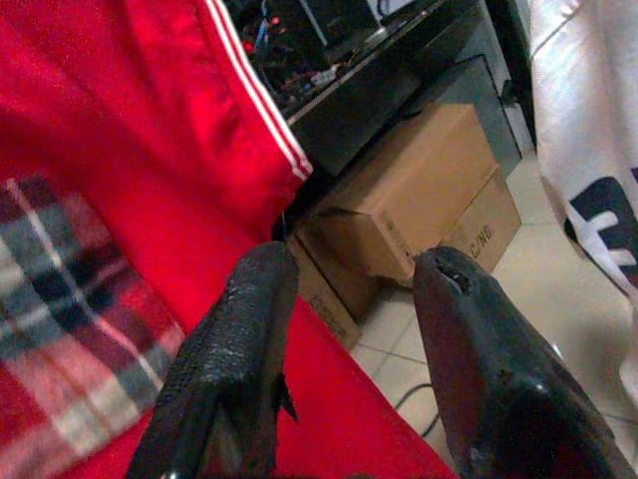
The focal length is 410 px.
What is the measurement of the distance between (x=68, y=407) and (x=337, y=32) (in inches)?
32.51

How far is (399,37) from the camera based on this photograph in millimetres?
881

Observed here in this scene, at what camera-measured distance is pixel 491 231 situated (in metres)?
1.135

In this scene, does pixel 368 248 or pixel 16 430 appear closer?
pixel 16 430

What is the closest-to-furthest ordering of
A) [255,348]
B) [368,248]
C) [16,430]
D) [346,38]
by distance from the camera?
[255,348]
[16,430]
[346,38]
[368,248]

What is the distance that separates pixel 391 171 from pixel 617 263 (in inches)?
26.52

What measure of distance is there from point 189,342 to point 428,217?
95.9cm

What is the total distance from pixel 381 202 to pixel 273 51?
0.385m

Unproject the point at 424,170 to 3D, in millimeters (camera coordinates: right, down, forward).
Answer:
(243, -157, 958)

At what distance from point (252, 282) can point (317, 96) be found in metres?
0.740

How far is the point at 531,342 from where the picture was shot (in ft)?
0.208

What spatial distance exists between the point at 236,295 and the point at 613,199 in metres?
0.339

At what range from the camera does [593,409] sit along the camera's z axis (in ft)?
0.201

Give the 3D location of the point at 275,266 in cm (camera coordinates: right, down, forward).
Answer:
(-0.9, 0.6, 8.0)

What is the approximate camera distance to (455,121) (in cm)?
101.9

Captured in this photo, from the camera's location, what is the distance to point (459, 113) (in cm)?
103.9

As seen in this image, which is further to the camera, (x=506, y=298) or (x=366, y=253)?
(x=366, y=253)

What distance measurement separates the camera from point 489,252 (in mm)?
1136

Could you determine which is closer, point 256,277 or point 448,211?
point 256,277

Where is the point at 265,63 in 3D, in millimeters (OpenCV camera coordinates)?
(-113, -354, 829)

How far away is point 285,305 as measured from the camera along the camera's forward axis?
0.082m

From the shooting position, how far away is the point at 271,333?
6.9 centimetres

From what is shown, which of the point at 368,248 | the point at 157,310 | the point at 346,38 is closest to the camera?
the point at 157,310
